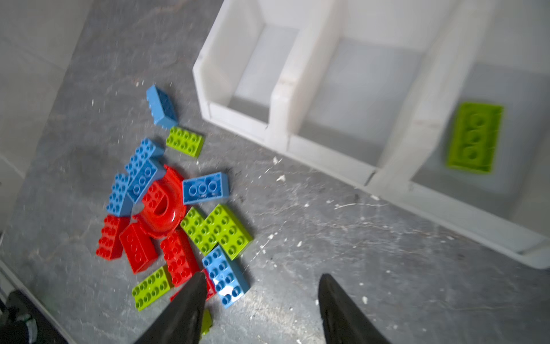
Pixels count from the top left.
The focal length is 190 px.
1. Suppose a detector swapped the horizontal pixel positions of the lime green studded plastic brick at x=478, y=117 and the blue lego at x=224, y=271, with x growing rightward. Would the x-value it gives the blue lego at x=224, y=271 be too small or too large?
too large
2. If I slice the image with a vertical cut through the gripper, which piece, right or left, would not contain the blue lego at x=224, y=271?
right
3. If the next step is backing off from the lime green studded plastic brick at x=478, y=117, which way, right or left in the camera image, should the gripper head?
left
